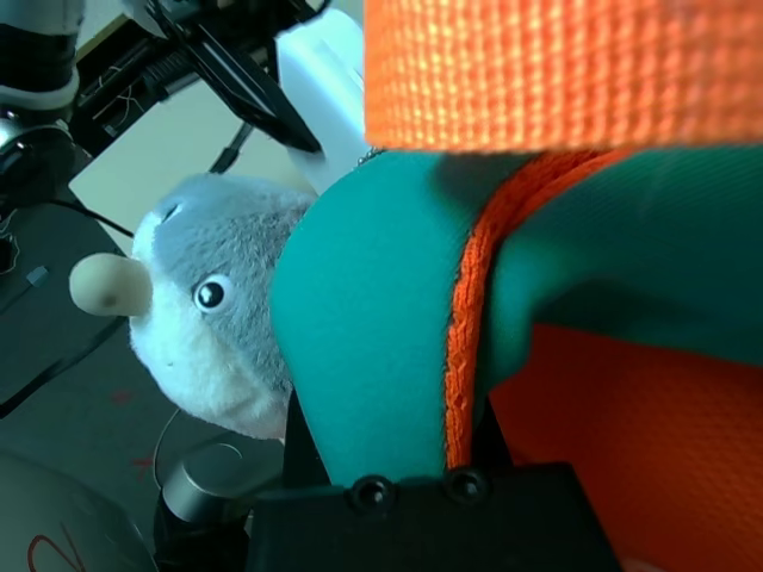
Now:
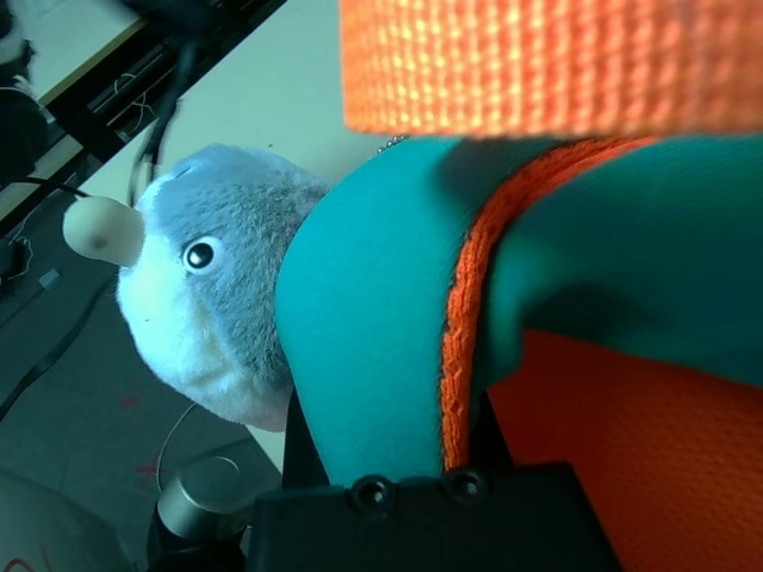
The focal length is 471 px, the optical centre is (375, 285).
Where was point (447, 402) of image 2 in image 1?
moved
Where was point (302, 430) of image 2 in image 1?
on the gripper
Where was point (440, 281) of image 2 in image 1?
moved
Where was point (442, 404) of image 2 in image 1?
moved
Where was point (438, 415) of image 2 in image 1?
moved
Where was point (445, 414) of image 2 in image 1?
moved
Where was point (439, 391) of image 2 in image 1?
moved
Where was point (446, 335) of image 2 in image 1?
moved
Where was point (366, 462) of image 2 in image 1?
moved
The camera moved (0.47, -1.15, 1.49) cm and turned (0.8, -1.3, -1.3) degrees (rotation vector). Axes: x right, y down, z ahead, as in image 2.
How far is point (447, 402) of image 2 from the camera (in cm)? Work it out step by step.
Same point in image 1: it moved, so can't triangulate
Depth: about 7.3 cm
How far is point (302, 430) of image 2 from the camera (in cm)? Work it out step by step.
Same point in image 1: it moves with the camera, so can't triangulate
Depth: about 8.9 cm
